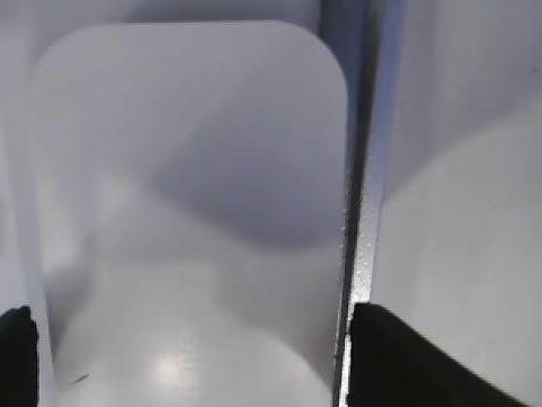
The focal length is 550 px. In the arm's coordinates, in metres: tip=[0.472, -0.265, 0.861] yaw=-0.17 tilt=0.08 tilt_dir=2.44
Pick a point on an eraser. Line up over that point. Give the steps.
Eraser: pixel (187, 257)
Spot straight below the gripper: (190, 330)
Gap right in the image ≈ -0.001 m
Gap up in the image ≈ 0.018 m
Image right, in the arm's axes = (cos(yaw), sin(yaw)) = (cos(-0.17), sin(-0.17)) = (0.986, -0.169)
Image up, in the arm's axes = (-sin(yaw), cos(yaw)) = (0.169, 0.986)
Move = gap right * image right + gap up * image up = -0.001 * (0.986, -0.169) + 0.018 * (0.169, 0.986) = (0.002, 0.018) m
New position = tip + move = (0.472, -0.265) + (0.002, 0.018) = (0.474, -0.247) m
Length of the move = sqrt(0.002^2 + 0.018^2) = 0.018 m
Already lined up (within 0.02 m)? 0.018 < 0.02, so yes
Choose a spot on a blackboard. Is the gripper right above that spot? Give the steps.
Blackboard: pixel (193, 233)
Spot straight below the gripper: (190, 330)
Gap right in the image ≈ 0.000 m
Gap up in the image ≈ 0.023 m
Image right, in the arm's axes = (cos(yaw), sin(yaw)) = (cos(-0.17), sin(-0.17)) = (0.986, -0.169)
Image up, in the arm's axes = (-sin(yaw), cos(yaw)) = (0.169, 0.986)
Move = gap right * image right + gap up * image up = 0.000 * (0.986, -0.169) + 0.023 * (0.169, 0.986) = (0.004, 0.023) m
New position = tip + move = (0.472, -0.265) + (0.004, 0.023) = (0.476, -0.242) m
Length of the move = sqrt(0.004^2 + 0.023^2) = 0.023 m
Lined up (within 0.02 m)? 0.023 >= 0.02, so no
